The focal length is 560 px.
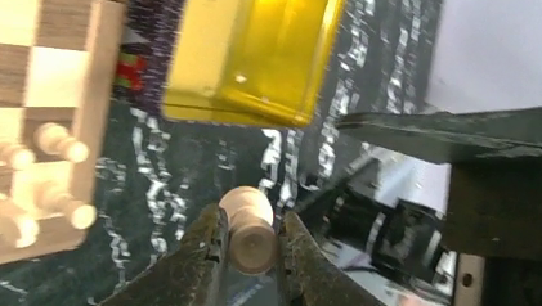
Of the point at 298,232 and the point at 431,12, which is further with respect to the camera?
the point at 431,12

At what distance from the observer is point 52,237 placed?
0.308m

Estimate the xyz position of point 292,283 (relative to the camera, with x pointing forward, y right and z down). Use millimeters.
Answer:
(92, 4, 21)

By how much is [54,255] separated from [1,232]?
0.101 m

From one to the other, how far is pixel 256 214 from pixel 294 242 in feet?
0.104

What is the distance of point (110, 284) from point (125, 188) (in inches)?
2.96

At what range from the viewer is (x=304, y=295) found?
0.086 m

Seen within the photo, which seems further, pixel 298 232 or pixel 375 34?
pixel 375 34

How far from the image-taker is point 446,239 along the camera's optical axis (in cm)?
24.5

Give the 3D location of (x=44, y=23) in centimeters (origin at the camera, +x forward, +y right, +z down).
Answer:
(26.2, -10.8, -6.1)

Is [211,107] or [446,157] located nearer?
[446,157]

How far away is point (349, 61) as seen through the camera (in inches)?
23.07

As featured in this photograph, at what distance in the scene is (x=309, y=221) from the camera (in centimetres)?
60.0

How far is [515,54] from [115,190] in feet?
1.932

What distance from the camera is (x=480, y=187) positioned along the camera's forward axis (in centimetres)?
24.0

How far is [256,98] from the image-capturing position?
45.0 cm

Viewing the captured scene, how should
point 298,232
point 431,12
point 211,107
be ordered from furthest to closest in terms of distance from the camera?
point 431,12
point 211,107
point 298,232

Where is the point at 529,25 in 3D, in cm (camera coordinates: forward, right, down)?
(71.8, 33.3, -16.5)

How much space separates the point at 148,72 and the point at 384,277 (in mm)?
388

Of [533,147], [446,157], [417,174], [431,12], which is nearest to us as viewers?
[533,147]

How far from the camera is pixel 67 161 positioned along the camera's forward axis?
0.299m

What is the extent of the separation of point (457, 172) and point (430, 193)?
685 mm

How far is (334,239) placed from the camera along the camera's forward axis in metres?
0.628
